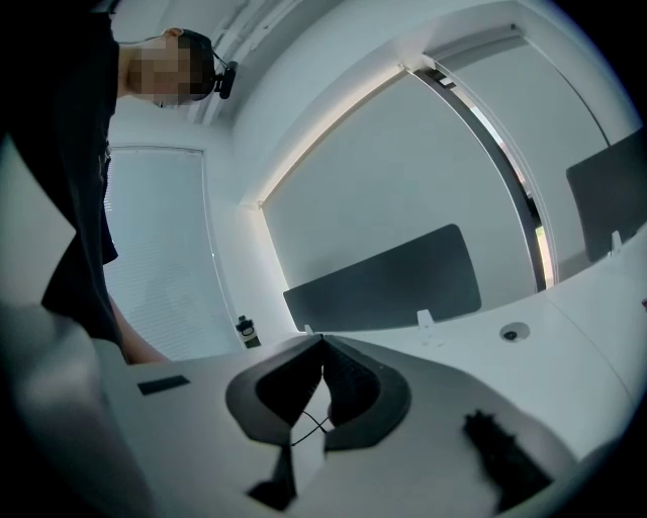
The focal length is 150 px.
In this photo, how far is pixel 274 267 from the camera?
3.500ft

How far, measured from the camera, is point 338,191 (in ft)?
2.23

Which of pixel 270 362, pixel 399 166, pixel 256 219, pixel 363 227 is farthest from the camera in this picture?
pixel 256 219

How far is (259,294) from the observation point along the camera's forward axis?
0.93m

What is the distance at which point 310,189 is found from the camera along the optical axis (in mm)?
786

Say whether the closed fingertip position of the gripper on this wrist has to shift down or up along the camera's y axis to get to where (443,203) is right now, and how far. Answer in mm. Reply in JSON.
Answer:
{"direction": "up", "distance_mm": 233}

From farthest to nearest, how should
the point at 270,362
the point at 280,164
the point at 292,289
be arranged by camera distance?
the point at 280,164 > the point at 292,289 > the point at 270,362

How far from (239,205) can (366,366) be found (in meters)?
1.27

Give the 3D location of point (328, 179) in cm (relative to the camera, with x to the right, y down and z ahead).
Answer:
(1.4, -38.4, 70.6)

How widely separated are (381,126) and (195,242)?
1.16 m

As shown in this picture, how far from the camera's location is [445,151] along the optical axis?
0.38 metres

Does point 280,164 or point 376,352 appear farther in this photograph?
point 280,164

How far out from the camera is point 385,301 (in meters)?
0.45

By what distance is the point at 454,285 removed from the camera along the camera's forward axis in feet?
1.05

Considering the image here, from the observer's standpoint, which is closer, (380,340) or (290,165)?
(380,340)

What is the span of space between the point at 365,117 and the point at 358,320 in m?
0.85

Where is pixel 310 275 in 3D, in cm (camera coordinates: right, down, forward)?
(-8.4, 10.8, 88.3)

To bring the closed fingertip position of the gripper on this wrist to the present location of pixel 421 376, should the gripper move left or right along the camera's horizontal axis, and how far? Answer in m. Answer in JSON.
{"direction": "right", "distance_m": 0.047}

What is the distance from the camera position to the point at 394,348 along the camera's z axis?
35.6 cm

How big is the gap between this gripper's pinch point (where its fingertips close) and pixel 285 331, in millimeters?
981

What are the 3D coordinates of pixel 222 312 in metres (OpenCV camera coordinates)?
(-0.593, 0.319, 0.760)

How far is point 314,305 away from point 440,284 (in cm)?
49.4

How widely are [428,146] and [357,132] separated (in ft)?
1.04

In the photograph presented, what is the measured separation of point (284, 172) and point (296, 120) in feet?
1.19

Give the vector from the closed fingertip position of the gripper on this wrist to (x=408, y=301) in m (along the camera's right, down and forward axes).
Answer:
(0.253, 0.079, 0.299)

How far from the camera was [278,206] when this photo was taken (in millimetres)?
990

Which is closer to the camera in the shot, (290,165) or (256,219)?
(290,165)
